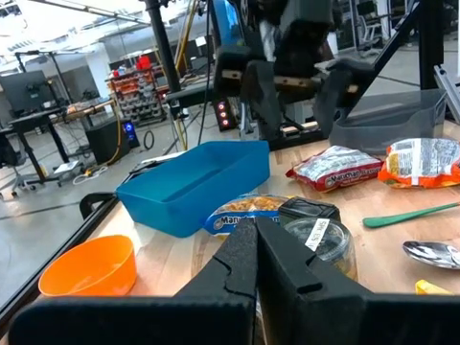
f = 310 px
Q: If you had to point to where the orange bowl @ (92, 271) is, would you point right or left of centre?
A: Left.
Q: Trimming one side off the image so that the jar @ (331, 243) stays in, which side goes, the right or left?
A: Left.
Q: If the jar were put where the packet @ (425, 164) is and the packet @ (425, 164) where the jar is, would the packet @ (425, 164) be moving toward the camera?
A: Yes.
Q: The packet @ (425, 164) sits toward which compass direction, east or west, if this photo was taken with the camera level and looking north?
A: East.
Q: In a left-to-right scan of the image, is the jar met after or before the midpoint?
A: After.
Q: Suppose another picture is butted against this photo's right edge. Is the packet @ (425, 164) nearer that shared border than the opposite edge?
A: Yes.
